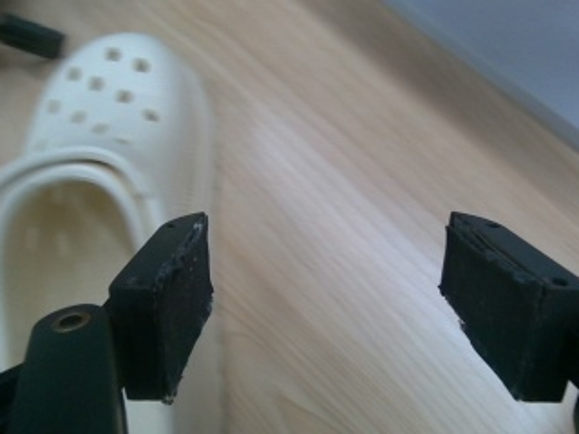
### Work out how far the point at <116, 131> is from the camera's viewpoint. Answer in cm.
19.3 cm

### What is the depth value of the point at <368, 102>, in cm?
26.4 cm

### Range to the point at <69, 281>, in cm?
22.3 cm

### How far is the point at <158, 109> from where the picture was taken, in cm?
20.4 cm

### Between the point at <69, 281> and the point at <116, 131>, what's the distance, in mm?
93 mm

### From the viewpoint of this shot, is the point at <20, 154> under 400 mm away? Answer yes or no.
yes

